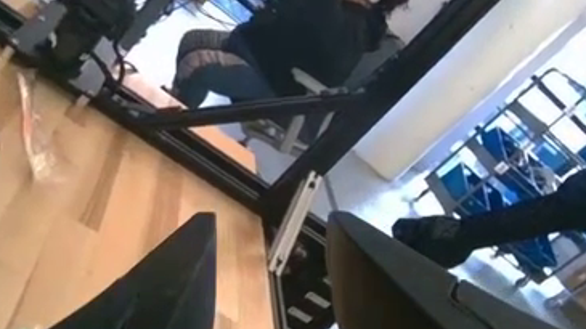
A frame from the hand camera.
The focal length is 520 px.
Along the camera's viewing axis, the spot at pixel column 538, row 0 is 4.29 m out.
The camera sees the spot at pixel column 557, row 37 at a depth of 4.46 m.
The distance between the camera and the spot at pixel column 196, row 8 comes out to 2.24 m.
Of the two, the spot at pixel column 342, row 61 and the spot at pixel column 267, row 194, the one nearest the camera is the spot at pixel column 267, row 194.
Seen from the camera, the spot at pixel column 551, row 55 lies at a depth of 4.62 m.
